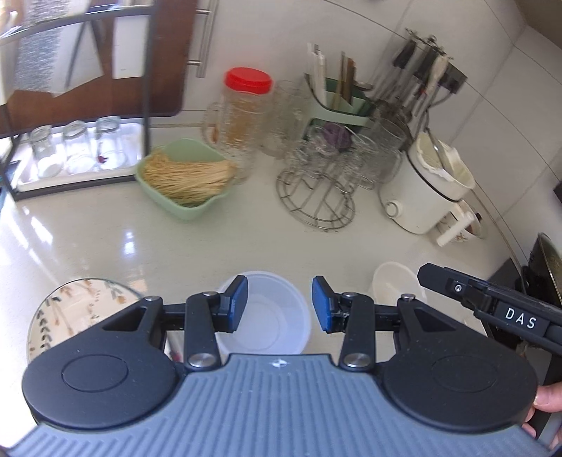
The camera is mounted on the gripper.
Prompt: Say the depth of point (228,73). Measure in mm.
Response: 430 mm.

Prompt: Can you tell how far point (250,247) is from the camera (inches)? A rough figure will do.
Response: 16 in.

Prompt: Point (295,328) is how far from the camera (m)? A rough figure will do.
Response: 0.33 m.

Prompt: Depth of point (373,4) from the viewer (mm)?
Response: 410 mm.

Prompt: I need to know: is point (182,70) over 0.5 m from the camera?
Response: No.

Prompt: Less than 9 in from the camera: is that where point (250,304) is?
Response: No.

